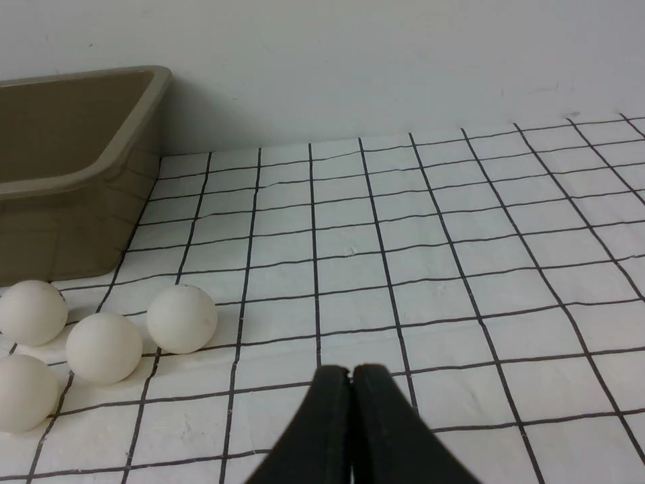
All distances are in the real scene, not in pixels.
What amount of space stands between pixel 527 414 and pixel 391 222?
0.642 ft

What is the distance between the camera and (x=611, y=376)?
0.312 meters

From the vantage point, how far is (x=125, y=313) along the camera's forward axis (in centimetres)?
40.2

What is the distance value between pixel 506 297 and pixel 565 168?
182 millimetres

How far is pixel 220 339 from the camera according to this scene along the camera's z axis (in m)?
0.371

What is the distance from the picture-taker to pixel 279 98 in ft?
1.862

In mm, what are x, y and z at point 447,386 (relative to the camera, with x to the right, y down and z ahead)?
(66, 76, 318)

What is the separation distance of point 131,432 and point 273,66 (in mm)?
351

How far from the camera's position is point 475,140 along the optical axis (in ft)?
1.842

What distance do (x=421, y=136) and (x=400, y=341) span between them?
285 millimetres

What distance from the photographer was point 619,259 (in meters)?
0.392

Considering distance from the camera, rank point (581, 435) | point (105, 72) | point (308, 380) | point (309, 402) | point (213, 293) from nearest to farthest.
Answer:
point (309, 402)
point (581, 435)
point (308, 380)
point (213, 293)
point (105, 72)

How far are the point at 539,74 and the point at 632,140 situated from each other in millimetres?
100

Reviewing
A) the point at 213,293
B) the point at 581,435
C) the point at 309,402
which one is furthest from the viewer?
the point at 213,293

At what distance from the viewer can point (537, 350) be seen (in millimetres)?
331

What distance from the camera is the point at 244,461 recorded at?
0.967 ft

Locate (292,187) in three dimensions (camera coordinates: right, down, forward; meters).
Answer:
(-0.026, -0.047, 0.524)

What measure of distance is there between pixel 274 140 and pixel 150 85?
0.420 feet

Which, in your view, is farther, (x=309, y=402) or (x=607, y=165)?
(x=607, y=165)

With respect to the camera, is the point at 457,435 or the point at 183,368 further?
the point at 183,368

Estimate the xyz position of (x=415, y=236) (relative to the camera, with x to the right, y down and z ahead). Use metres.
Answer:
(0.067, -0.004, 0.439)

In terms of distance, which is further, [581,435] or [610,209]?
[610,209]

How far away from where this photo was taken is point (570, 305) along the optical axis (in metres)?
0.359
